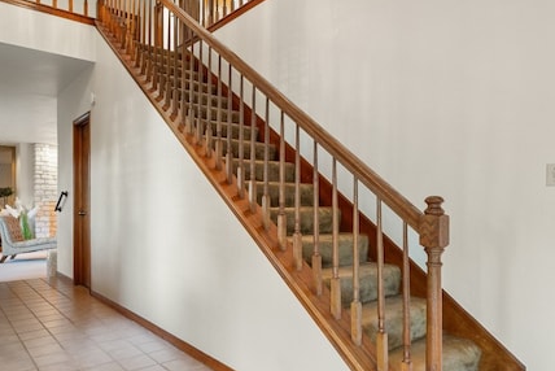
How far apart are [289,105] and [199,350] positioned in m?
1.72

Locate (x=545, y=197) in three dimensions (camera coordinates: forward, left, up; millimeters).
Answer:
(2042, -1308, -61)

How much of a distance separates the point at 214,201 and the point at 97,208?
7.53ft

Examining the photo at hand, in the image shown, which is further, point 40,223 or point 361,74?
point 40,223

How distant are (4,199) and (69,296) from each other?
7.66 metres

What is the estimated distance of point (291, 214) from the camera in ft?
8.72

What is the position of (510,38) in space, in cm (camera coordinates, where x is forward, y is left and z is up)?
(220, -122, 77)

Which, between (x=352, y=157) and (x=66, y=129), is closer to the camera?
(x=352, y=157)

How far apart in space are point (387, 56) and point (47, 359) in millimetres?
3038

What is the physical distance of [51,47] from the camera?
401 centimetres

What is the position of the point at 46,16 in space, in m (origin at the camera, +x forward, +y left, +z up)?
(3.99, 2.27, 1.66)

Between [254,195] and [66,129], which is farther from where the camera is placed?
[66,129]

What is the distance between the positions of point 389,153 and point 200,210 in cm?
131

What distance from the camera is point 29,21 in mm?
3878

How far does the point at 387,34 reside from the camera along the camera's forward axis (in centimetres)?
280

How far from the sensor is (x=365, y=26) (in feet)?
9.68

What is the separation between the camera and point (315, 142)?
2.00 metres

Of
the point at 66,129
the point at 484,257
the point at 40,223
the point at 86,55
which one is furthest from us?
the point at 40,223

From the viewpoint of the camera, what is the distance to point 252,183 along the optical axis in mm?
2421

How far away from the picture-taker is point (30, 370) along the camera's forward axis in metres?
2.50

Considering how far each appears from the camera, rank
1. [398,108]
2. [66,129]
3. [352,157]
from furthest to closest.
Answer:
[66,129], [398,108], [352,157]

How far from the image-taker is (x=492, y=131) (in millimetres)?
2254

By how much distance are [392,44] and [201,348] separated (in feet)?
7.81
